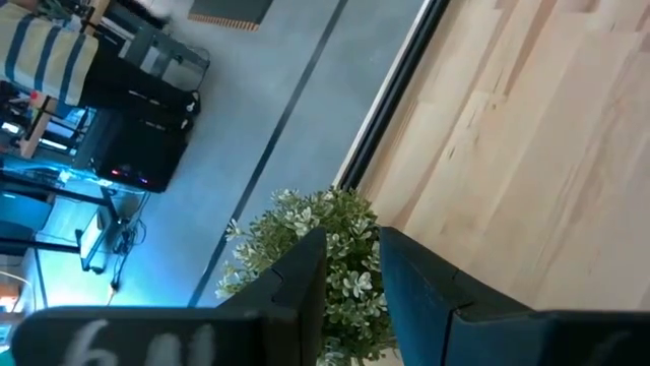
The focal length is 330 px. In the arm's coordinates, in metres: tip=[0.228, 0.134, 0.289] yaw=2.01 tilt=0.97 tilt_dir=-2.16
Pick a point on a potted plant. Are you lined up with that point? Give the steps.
Potted plant: at (358, 329)
Spot straight below the gripper: (518, 305)
Offset right in the image ~ -0.080 m
Offset up in the image ~ -0.023 m
Image right, in the arm's axes = (cos(yaw), sin(yaw)) = (cos(2.01), sin(2.01)) = (-0.425, 0.905)
Image up, in the arm's axes = (-sin(yaw), cos(yaw)) = (-0.905, -0.425)
Move = offset right * image right + offset up * image up = -0.080 * (-0.425, 0.905) + (-0.023) * (-0.905, -0.425) = (0.055, -0.063) m
Target = tip + move = (0.228, 0.134) + (0.055, -0.063) = (0.283, 0.071) m
Distance to move = sqrt(0.055**2 + (-0.063)**2) = 0.084 m
Lined up (within 0.02 m)? 0.084 >= 0.02, so no
